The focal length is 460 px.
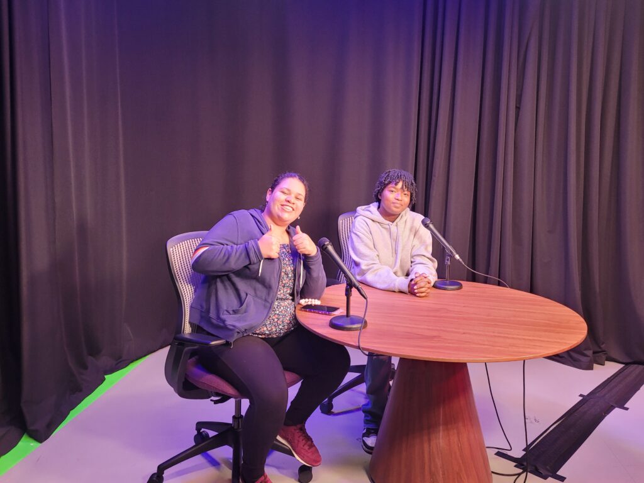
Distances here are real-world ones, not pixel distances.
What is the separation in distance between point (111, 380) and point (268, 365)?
1.57 m

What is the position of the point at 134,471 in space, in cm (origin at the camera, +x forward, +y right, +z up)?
(191, -77, -95)

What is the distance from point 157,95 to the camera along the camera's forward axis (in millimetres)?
3021

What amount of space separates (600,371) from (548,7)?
247cm

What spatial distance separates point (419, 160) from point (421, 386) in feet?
6.37

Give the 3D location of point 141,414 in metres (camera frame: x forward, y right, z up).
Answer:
(2.38, -0.92, -0.89)

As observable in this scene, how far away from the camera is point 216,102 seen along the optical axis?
3195 millimetres

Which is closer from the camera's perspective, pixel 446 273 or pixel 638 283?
pixel 446 273

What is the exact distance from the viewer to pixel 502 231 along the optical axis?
323 cm

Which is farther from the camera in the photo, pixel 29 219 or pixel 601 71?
pixel 601 71

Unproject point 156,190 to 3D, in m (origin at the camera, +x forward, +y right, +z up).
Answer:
(3.10, -1.11, 0.34)

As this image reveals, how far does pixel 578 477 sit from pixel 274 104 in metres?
2.72

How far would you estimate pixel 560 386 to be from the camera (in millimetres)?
2854

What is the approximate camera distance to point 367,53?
318 centimetres

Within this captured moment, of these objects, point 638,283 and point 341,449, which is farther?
point 638,283

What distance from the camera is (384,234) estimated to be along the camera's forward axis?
8.26 feet

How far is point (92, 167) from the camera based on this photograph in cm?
273

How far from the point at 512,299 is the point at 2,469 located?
2258 millimetres

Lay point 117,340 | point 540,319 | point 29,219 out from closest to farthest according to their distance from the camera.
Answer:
point 540,319, point 29,219, point 117,340

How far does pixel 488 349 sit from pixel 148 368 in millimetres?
2287

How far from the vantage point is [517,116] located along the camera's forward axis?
324 centimetres

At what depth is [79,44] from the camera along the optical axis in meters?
2.54

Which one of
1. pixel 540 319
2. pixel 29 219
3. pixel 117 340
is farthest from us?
pixel 117 340
